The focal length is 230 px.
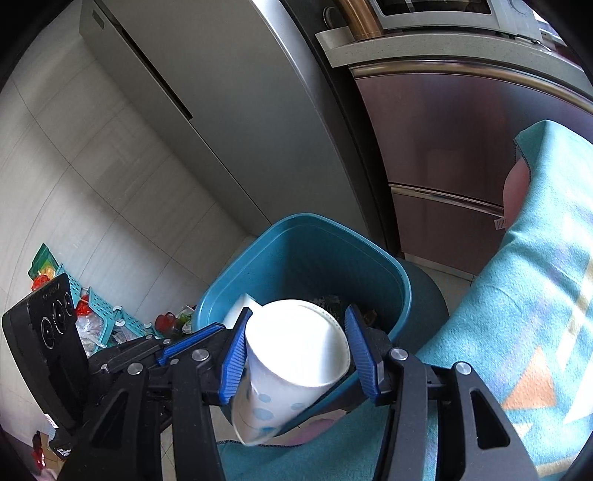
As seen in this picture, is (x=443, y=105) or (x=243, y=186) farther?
(x=243, y=186)

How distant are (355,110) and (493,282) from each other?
49.9 centimetres

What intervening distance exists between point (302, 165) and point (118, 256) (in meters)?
1.04

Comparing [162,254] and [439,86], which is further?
[162,254]

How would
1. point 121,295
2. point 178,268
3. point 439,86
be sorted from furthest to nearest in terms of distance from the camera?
point 178,268 > point 121,295 > point 439,86

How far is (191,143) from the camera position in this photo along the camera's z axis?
0.77 metres

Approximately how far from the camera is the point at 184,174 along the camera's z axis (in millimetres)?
1069

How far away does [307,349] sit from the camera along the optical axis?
0.11m

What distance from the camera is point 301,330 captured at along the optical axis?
0.11 meters

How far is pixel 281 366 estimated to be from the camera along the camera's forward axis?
100 mm

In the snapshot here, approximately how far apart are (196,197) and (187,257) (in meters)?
0.35

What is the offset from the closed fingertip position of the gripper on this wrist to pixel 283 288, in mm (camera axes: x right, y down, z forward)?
(-22, 9, 196)

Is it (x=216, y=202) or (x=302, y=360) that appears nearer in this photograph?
(x=302, y=360)

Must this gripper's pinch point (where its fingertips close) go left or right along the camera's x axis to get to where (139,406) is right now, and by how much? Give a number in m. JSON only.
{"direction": "left", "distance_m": 0.052}

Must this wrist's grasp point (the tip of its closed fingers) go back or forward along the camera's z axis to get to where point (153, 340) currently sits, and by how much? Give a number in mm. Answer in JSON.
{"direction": "forward", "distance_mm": 26}

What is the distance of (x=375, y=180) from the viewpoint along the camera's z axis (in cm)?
58.2

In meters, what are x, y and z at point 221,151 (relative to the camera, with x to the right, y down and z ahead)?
(-0.273, -0.373, 0.717)

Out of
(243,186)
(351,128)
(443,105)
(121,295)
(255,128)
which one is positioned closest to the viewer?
(443,105)

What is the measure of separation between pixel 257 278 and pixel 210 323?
0.278 feet

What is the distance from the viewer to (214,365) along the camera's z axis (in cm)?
7.7

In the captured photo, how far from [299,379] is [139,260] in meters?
1.25

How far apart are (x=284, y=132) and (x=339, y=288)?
38.7 cm

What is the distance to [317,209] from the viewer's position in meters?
0.71

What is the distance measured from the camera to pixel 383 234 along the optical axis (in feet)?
2.39

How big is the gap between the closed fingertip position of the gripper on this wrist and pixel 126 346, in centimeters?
15.7

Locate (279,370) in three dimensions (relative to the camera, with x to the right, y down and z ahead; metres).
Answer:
(-0.009, 0.054, 0.099)

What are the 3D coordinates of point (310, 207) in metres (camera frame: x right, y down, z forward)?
(0.037, -0.160, 0.723)
